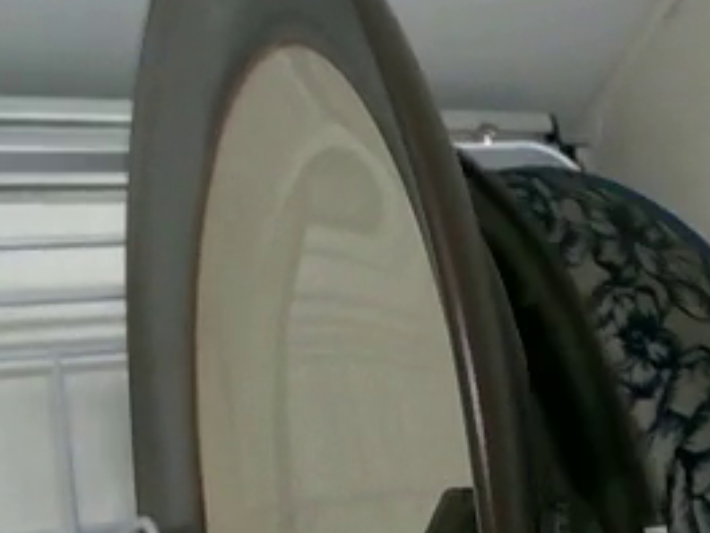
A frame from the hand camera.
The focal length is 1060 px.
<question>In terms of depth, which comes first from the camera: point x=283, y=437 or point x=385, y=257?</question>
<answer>point x=385, y=257</answer>
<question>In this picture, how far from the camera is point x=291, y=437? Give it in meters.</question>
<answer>0.233</answer>
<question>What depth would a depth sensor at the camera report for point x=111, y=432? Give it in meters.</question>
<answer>0.368</answer>
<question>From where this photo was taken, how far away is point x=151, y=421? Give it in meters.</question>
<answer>0.300</answer>
